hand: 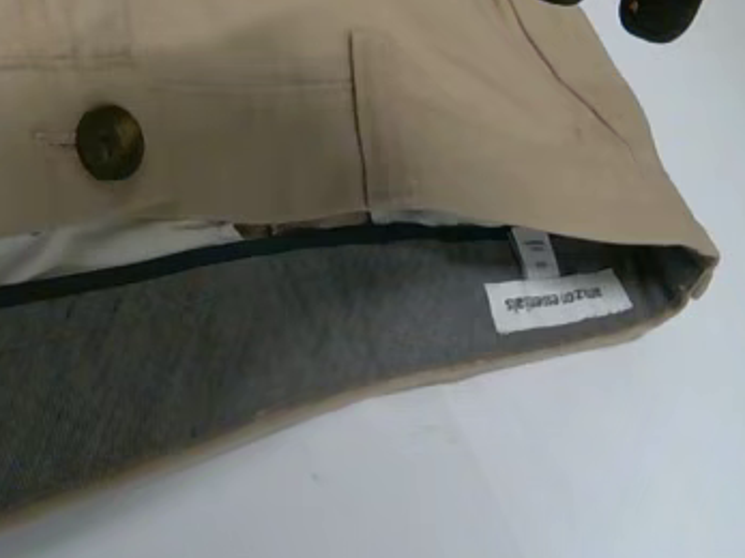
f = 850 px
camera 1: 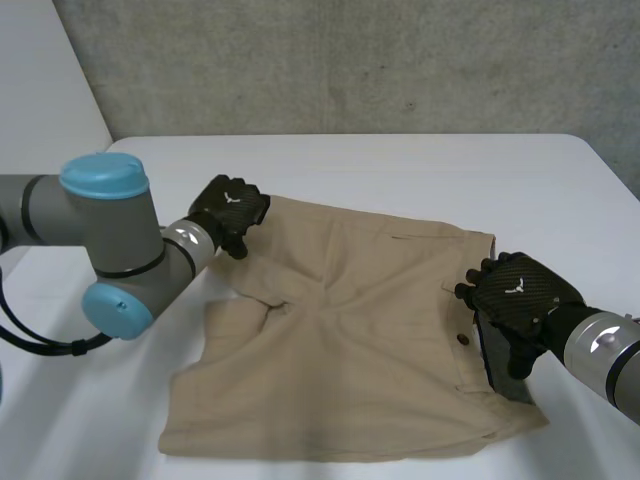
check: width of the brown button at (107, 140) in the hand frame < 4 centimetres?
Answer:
Yes.
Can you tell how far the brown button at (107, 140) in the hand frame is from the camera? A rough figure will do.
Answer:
Around 22 centimetres.
